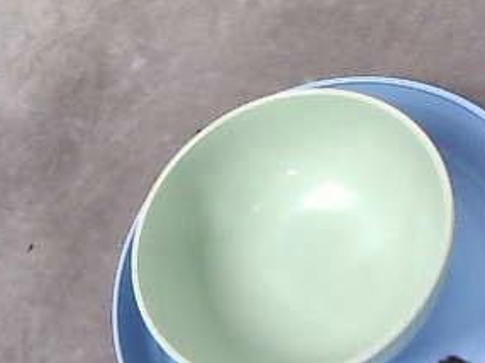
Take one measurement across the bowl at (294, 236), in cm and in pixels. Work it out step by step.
Real size: about 13.3 cm
Opposite edges: (136, 240), (451, 240)
Size in pixels = 451 - 136 = 315 px
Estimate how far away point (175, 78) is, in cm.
46.5
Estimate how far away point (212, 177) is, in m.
0.362
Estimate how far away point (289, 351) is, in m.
0.332
